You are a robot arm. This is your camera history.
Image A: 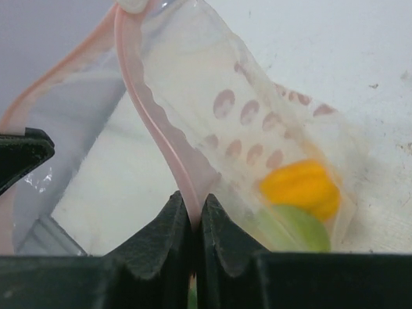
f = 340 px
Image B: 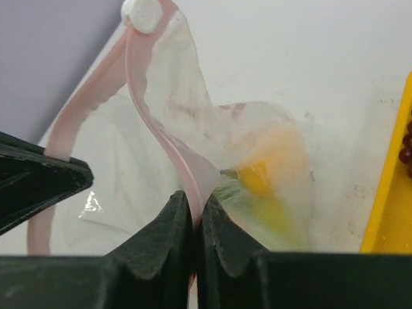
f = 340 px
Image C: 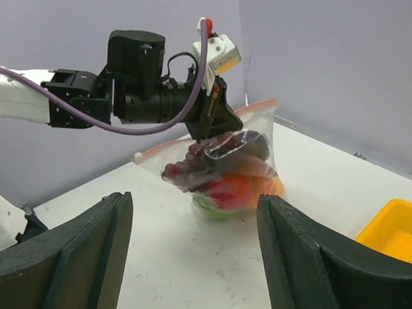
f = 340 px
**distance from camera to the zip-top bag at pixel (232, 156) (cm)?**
50.2 cm

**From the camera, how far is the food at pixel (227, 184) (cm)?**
53.0 cm

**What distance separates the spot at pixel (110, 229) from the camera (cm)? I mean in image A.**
57.6 cm

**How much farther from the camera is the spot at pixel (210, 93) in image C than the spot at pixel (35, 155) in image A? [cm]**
26.0 cm

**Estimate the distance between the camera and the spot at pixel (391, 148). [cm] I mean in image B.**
39.6 cm

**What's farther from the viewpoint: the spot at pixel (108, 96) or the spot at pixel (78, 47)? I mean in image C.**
the spot at pixel (78, 47)

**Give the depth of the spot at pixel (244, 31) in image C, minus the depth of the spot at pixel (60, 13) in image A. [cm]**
46.1 cm

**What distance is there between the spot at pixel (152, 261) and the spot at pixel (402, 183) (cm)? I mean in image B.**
44.0 cm

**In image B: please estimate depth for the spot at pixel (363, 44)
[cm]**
54.1 cm

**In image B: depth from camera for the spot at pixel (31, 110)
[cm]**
66.8 cm

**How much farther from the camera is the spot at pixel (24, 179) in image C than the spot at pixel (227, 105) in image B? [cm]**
25.6 cm

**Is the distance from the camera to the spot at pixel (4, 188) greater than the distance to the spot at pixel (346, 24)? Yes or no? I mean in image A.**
no

